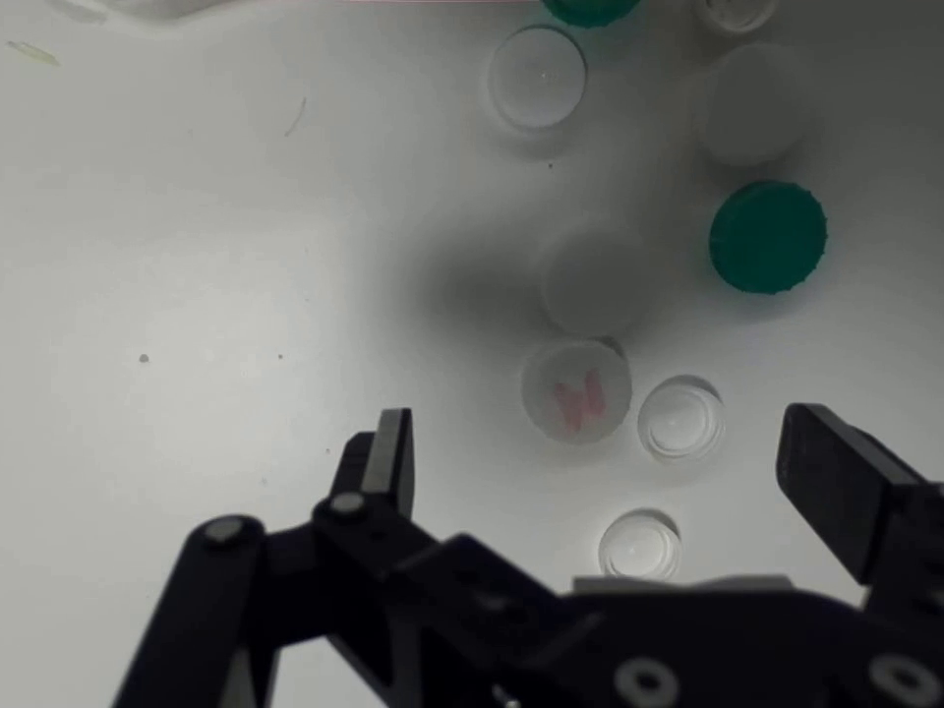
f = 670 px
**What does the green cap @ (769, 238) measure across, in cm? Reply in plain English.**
In reality, the green cap @ (769, 238) is 4.2 cm wide.

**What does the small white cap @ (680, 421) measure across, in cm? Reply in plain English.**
In reality, the small white cap @ (680, 421) is 3.3 cm wide.

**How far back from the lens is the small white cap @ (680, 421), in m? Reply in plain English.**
From where the picture was taken, the small white cap @ (680, 421) is about 0.257 m away.

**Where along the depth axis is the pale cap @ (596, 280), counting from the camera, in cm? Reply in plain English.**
The estimated depth of the pale cap @ (596, 280) from the camera is 24.1 cm.

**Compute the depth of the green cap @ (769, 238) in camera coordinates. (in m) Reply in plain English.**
From the lens, the green cap @ (769, 238) is about 0.238 m away.

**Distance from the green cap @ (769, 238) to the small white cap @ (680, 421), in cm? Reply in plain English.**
The distance separating the small white cap @ (680, 421) and the green cap @ (769, 238) is roughly 7.4 cm.

